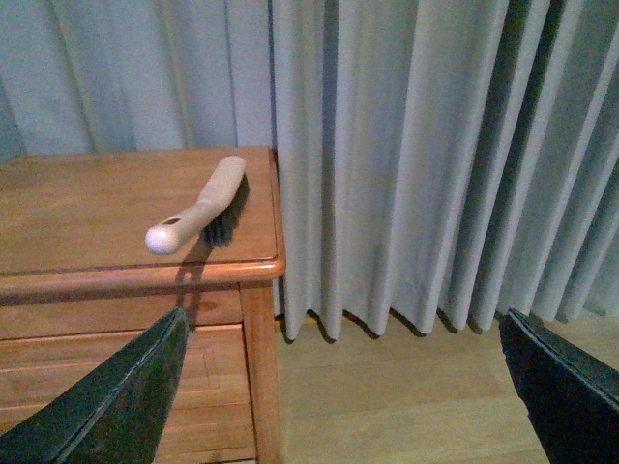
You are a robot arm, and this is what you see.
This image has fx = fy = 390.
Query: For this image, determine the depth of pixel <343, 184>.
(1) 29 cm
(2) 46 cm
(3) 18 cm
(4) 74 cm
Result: 4
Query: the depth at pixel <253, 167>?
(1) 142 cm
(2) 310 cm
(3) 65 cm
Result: 3
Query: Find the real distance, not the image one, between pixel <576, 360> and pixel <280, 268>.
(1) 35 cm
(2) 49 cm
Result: 1
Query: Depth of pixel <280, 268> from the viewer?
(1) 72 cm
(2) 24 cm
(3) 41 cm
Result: 3
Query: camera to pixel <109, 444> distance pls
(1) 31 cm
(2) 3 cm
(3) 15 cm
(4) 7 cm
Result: 4
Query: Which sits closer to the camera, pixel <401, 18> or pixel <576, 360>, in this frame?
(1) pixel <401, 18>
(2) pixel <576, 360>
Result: 2
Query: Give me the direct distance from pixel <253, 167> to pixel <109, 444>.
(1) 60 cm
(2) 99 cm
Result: 1
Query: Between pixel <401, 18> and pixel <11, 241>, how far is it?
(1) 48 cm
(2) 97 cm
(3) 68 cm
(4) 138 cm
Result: 3
